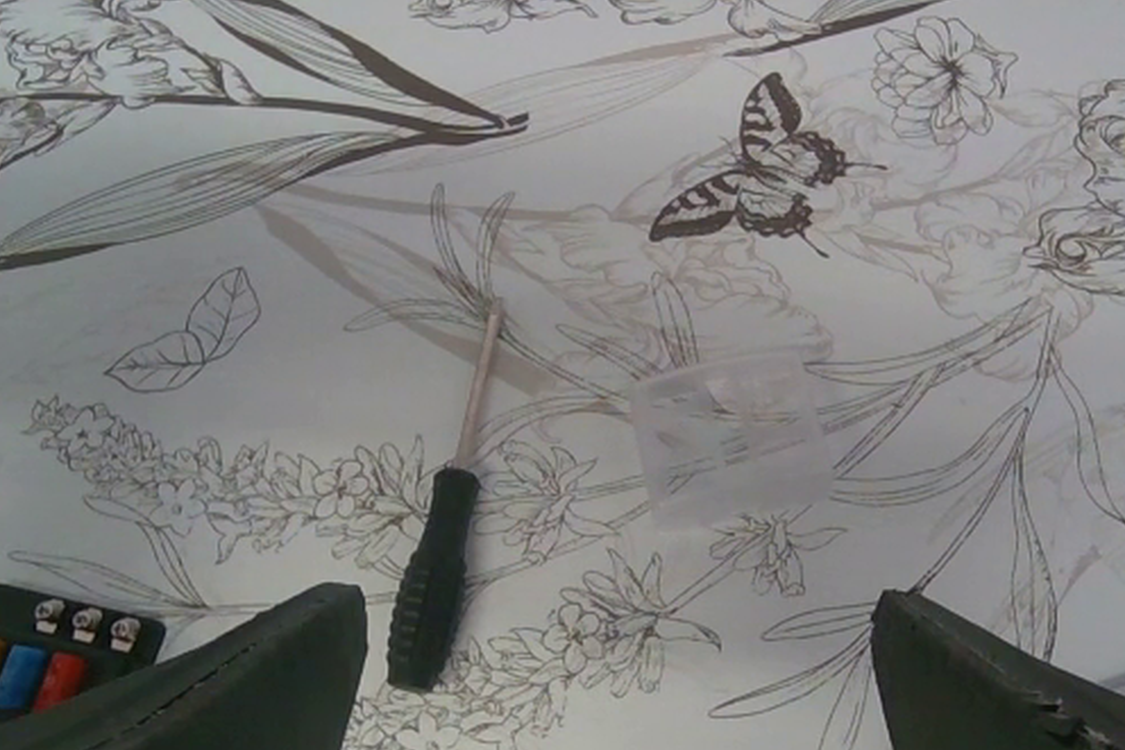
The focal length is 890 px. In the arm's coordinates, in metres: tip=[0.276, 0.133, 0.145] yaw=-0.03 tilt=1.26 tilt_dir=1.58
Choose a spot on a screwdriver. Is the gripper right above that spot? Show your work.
Screwdriver: pixel (429, 597)
Spot straight below the gripper: (664, 725)
Error right in the image ≈ -0.072 m
Error up in the image ≈ 0.039 m
Image right, in the arm's axes = (cos(yaw), sin(yaw)) = (cos(-0.03), sin(-0.03)) = (1.000, -0.030)
Image up, in the arm's axes = (-sin(yaw), cos(yaw)) = (0.030, 1.000)
Move = error right · image right + error up · image up = -0.072 · (1.000, -0.030) + 0.039 · (0.030, 1.000) = (-0.071, 0.041) m
Target = tip + move = (0.276, 0.133) + (-0.071, 0.041) = (0.205, 0.174) m
Length of the move = √((-0.071)² + 0.041²) = 0.082 m
Lined up (within 0.02 m)? 0.082 ≥ 0.02, so no
